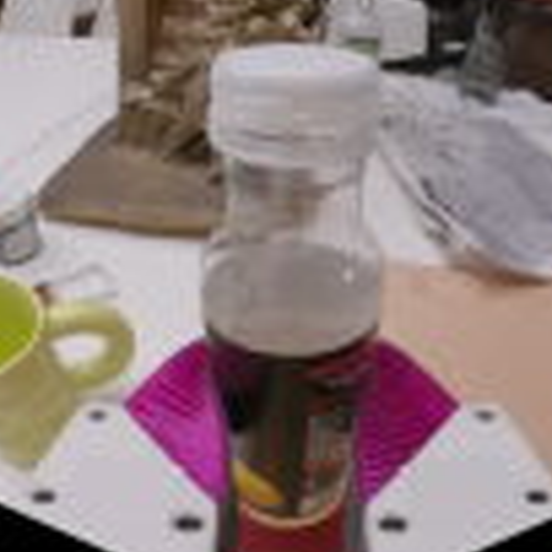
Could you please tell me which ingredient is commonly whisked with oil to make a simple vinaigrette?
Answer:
Vinegar
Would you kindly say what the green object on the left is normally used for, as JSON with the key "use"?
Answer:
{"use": "holding drinks"}
The spot at pixel x=392, y=40 is how far from the camera?
Answer:
1454 mm
Which of the spot at pixel x=143, y=419 and the spot at pixel x=543, y=62 is at the front, depth-wise?
Answer:
The spot at pixel x=143, y=419
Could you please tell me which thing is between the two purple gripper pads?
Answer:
A clear bottle with a white cap is between the purple pads.
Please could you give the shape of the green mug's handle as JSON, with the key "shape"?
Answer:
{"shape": "loop"}
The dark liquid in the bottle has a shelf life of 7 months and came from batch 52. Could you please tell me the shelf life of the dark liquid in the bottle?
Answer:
7 months
Guess how far the white-lidded jar seen at x=289, y=300 is from the lens.
Answer:
99 mm
